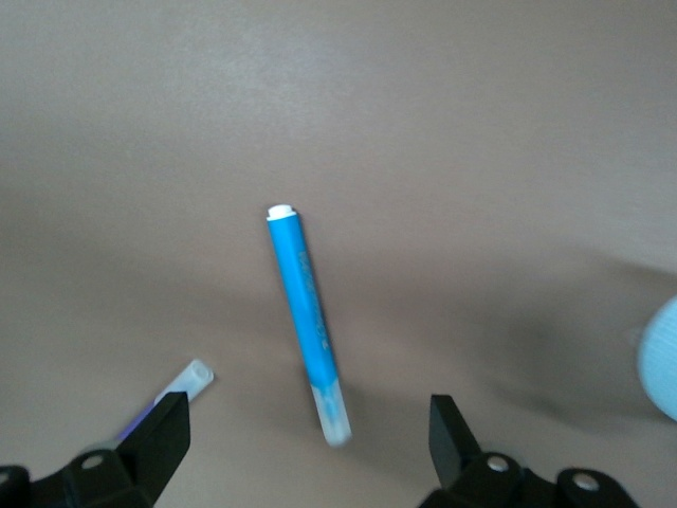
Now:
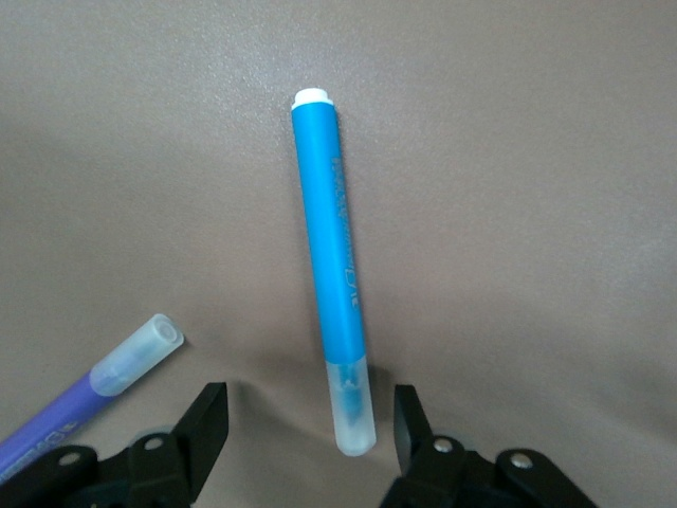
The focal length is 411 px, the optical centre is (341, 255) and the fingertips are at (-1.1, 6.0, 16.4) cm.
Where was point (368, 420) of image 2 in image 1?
[344, 422]
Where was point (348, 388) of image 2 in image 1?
[328, 402]
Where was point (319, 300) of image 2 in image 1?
[301, 345]
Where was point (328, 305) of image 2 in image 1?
[308, 349]
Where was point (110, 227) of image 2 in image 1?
[152, 304]
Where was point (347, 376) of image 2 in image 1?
[326, 393]
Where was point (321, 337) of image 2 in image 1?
[305, 369]
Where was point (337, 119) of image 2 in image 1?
[300, 221]
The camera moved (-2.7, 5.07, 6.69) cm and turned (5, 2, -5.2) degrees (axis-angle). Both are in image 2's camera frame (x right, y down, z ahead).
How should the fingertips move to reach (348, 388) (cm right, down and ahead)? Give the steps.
Match in image 1: (328, 402)
Lens distortion: small
Corrected for the turn = (328, 402) rotated by (-5, -2, 5.2) degrees = (297, 442)
Disparity in y = 442 - 388 = 54 px
Pixels from centre = 442 - 255 = 187 px
Depth = (focal length * move down - pixels from centre * move ahead) / disparity = (411 * 5.07 - 187 * 6.69) / 54 = (2083.77 - 1251.03) / 54 = 832.74 / 54 = 15.4 cm
Right of the camera = (x - centre x) * depth / focal length = (348 - 341) * 15.4 / 411 = 0.3 cm
Down from the camera = (y - centre y) * depth / focal length = (388 - 255) * 15.4 / 411 = 5.0 cm
Offset = (right, down, depth) - fingertips = (0.3, 5.0, 15.4) - (-1.1, 6.0, 16.4) = (1.4, -1.0, -1.0) cm
If I closed now, would that point be between the fingertips? maybe
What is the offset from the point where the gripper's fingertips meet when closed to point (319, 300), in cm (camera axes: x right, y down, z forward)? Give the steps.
Match in image 1: (301, 345)
Lens distortion: small
Corrected for the turn = (301, 345) rotated by (-5, -2, 5.2) degrees = (275, 379)
Disparity in y = 379 - 300 = 79 px
Pixels from centre = 379 - 255 = 124 px
Depth = (focal length * move down - pixels from centre * move ahead) / disparity = (411 * 5.07 - 124 * 6.69) / 79 = (2083.77 - 829.56) / 79 = 1254.21 / 79 = 15.9 cm
Right of the camera = (x - centre x) * depth / focal length = (319 - 341) * 15.9 / 411 = -0.9 cm
Down from the camera = (y - centre y) * depth / focal length = (300 - 255) * 15.9 / 411 = 1.7 cm
Offset = (right, down, depth) - fingertips = (-0.9, 1.7, 15.9) - (-1.1, 6.0, 16.4) = (0.2, -4.3, -0.5) cm
If I closed now, would that point be between the fingertips? no
